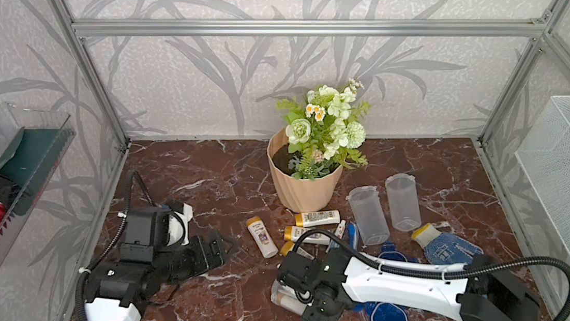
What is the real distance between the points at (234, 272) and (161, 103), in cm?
57.0
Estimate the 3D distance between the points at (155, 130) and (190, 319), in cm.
64.1
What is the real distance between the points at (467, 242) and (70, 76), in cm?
112.2
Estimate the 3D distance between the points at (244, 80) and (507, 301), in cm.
86.3
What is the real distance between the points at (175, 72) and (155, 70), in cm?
5.4
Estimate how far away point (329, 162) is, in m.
0.936
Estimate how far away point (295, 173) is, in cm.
90.2
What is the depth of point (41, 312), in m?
0.874
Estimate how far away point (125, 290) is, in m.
0.506
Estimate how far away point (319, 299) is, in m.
0.607
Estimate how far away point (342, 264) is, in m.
0.606
